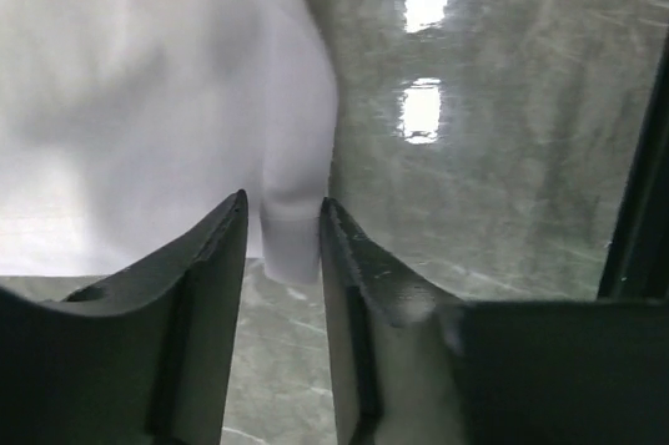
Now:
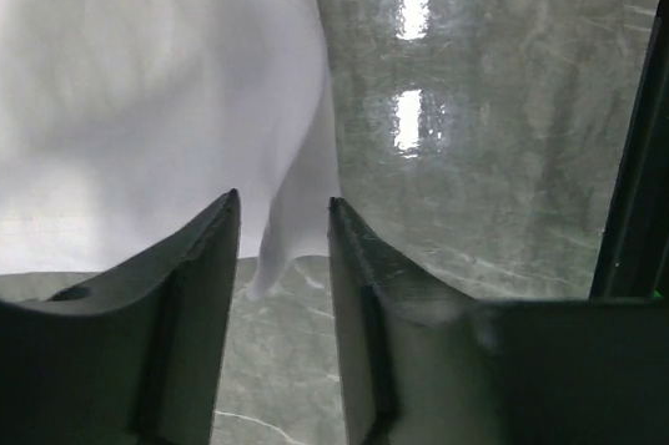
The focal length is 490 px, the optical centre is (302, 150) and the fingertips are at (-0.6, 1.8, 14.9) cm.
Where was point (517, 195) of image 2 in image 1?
[516, 204]
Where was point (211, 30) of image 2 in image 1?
[175, 24]
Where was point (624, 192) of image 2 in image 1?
[634, 202]
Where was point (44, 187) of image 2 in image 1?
[1, 188]
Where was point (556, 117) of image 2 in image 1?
[559, 121]
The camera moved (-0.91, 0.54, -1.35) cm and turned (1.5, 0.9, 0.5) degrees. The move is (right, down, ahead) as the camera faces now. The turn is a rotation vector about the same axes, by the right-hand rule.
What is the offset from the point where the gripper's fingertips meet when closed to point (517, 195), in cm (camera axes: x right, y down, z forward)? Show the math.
Match in image 1: (516, 204)
Lens distortion: small
Without the rotation = (516, 204) rotated by (-1.5, -0.9, -0.5) degrees = (508, 215)
Parallax in y = 215 - 195 = 20 px
Pixels from centre = 215 - 150 = 65 px
Depth = (focal length * move down - pixels from centre * move ahead) / parallax = (490 * 0.54 - 65 * (-1.35)) / 20 = (264.6 - (-87.75)) / 20 = 352.35 / 20 = 17.6 cm
Right of the camera = (x - centre x) * depth / focal length = (517 - 302) * 17.6 / 490 = 7.7 cm
Down from the camera = (y - centre y) * depth / focal length = (195 - 150) * 17.6 / 490 = 1.6 cm
Offset = (right, down, depth) - fingertips = (7.7, 1.6, 17.6) - (-0.6, 1.8, 14.9) = (8.3, -0.2, 2.7) cm
Is that point where the fingertips would close? no
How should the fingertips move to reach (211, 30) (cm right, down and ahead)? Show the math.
Match in image 1: (175, 24)
Lens distortion: small
Without the rotation = (175, 24) rotated by (-1.5, -0.9, -0.5) degrees = (167, 38)
Parallax in x = 167 - 211 = -44 px
Pixels from centre = 167 - 302 = -135 px
Depth = (focal length * move right - pixels from centre * move ahead) / parallax = (490 * (-0.91) - (-135) * (-1.35)) / (-44) = (-445.9 - 182.25) / (-44) = -628.15 / (-44) = 14.3 cm
Right of the camera = (x - centre x) * depth / focal length = (211 - 302) * 14.3 / 490 = -2.7 cm
Down from the camera = (y - centre y) * depth / focal length = (30 - 150) * 14.3 / 490 = -3.5 cm
Offset = (right, down, depth) - fingertips = (-2.7, -3.5, 14.3) - (-0.6, 1.8, 14.9) = (-2.1, -5.3, -0.6) cm
Is that point where the fingertips would close? no
